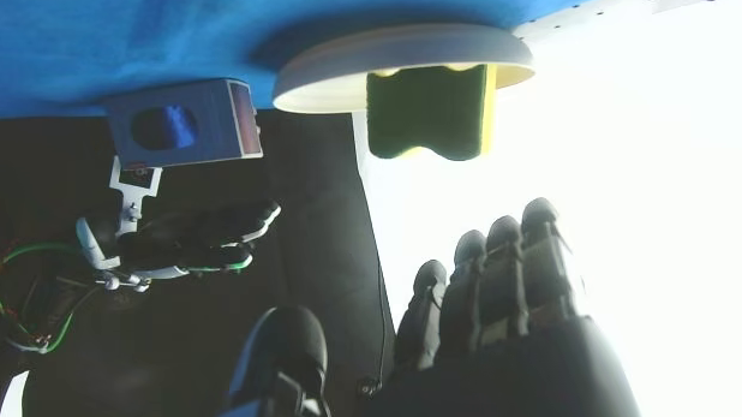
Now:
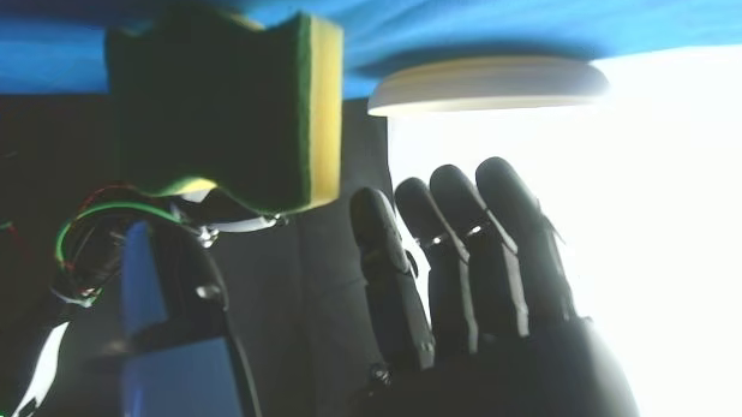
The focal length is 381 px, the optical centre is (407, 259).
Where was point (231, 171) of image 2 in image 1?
moved
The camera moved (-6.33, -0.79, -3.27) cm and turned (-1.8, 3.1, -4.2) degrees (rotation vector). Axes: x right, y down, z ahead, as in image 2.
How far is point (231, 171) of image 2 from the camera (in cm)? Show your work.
Same point in image 1: it moved, so can't triangulate
Depth ≈ 14.9 cm
